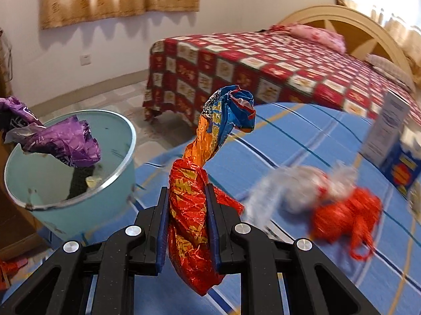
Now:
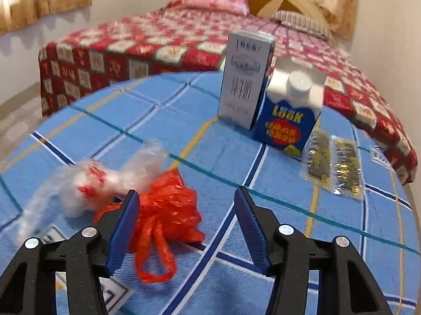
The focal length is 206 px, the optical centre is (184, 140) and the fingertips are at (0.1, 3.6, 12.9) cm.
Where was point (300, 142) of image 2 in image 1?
[408, 185]
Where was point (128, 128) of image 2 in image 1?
[308, 146]
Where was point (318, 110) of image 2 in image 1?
out of view
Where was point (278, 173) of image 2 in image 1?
[397, 204]
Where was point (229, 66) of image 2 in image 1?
[380, 117]
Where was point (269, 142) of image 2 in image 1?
[391, 180]
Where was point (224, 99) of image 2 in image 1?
[368, 140]
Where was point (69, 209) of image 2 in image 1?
[301, 205]
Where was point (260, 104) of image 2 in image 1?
[392, 150]
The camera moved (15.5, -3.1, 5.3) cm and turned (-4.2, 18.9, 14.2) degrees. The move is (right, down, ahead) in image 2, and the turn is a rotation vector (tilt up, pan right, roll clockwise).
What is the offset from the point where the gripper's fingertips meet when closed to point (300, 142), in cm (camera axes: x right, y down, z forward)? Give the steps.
In image 1: (408, 185)
Lens distortion: too large to triangulate
Depth ≈ 22.8 cm
Right of the camera ≈ 14.5 cm
Down from the camera ≈ 0.3 cm
From the fingertips = (right, down, depth) - fingertips = (14.5, 0.3, 22.8) - (0.1, 3.6, 12.9) = (14.4, -3.3, 9.9) cm
Between the fingers? no
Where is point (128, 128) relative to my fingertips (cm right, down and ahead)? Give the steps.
In image 1: (308, 146)
Lens distortion: too large to triangulate
Depth ≈ 25.3 cm
Right of the camera ≈ -7.1 cm
Down from the camera ≈ -1.6 cm
From the fingertips = (right, down, depth) - fingertips = (-7.1, -1.6, 25.3) - (0.1, 3.6, 12.9) = (-7.2, -5.2, 12.4) cm
Between the fingers? no
